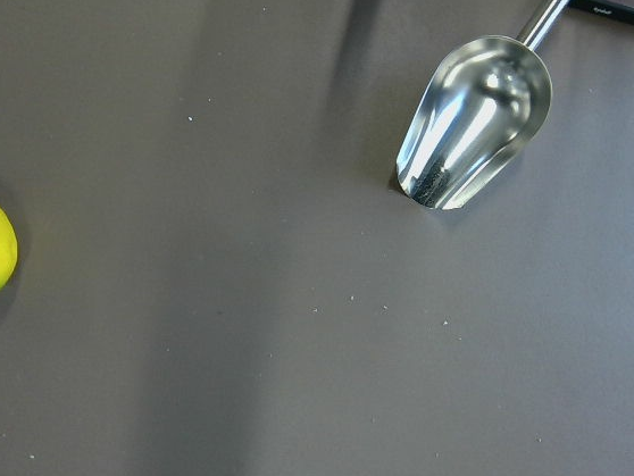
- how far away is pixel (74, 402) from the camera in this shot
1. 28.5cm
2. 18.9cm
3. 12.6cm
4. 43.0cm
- 4
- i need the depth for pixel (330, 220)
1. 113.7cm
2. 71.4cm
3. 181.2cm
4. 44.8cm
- 4
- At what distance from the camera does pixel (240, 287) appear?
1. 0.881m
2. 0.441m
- 2
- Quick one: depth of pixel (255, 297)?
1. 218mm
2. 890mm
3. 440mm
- 3
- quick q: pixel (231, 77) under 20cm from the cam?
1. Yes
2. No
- 2
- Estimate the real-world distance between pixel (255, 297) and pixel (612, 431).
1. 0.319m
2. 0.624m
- 1
